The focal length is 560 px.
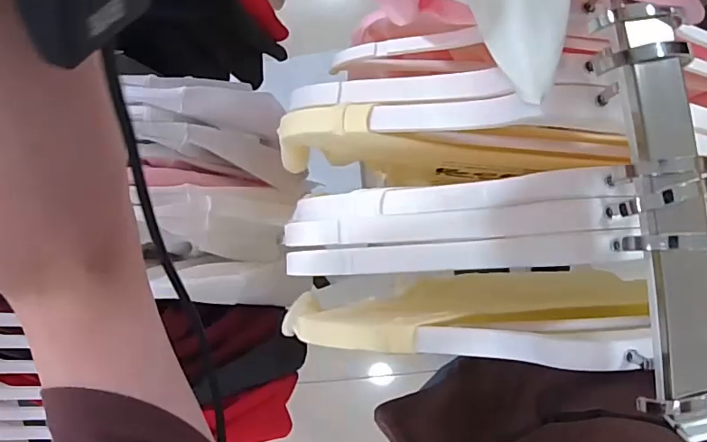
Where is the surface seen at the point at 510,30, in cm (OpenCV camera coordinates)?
(7.3, -9.2, 24.9)

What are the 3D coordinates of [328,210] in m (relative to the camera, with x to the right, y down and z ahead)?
(-0.020, -0.008, 0.443)

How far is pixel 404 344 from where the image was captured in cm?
39.4

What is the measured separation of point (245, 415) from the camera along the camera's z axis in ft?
2.013

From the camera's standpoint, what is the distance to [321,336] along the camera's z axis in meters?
0.444

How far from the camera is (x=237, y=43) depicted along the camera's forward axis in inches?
32.49

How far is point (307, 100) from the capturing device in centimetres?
46.6

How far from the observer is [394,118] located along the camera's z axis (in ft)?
1.312

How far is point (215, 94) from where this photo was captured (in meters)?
0.558

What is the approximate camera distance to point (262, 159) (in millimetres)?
633

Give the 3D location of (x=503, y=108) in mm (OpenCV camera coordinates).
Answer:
(94, -72, 340)

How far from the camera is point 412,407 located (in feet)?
1.970
